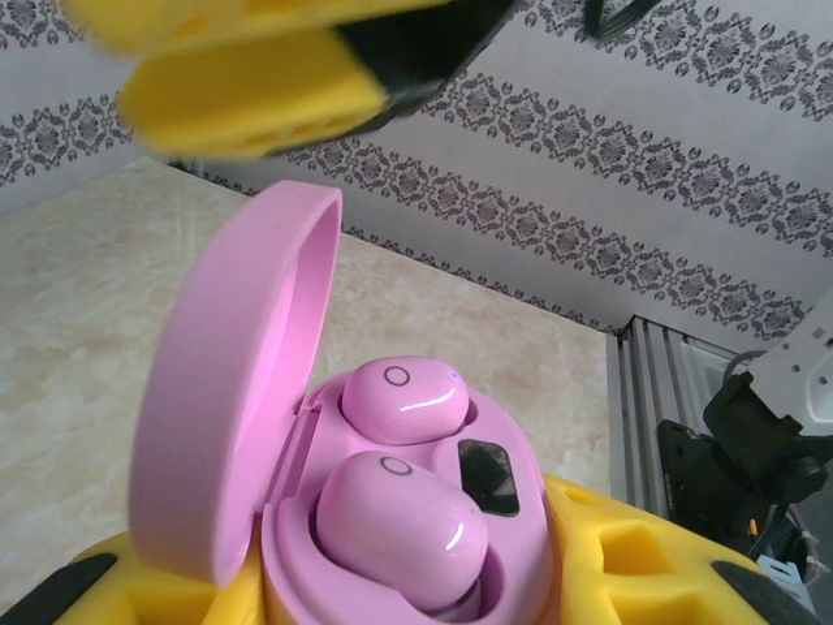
Query: Suppose a sheet of paper hides the photo's left half. Would most of the pink oval plastic charging case @ (236, 452) be hidden?
Result: Yes
Query: If the pink oval plastic charging case @ (236, 452) were pushed directly toward the centre of the photo, which way would it move in the image, left or right?
Result: Right
